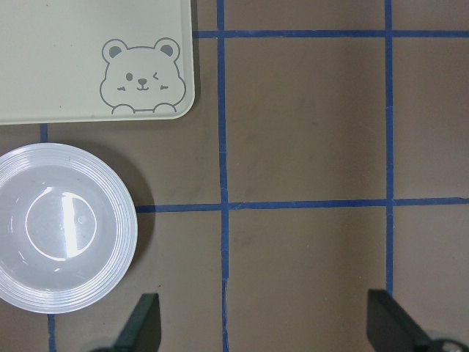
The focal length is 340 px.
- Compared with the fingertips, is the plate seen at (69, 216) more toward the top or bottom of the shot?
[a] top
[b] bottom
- a
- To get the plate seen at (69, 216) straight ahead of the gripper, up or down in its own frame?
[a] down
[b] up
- a
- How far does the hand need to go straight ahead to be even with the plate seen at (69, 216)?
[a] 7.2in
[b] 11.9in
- b
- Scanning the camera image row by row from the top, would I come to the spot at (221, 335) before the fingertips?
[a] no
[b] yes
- a
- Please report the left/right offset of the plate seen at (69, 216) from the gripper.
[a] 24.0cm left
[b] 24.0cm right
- a
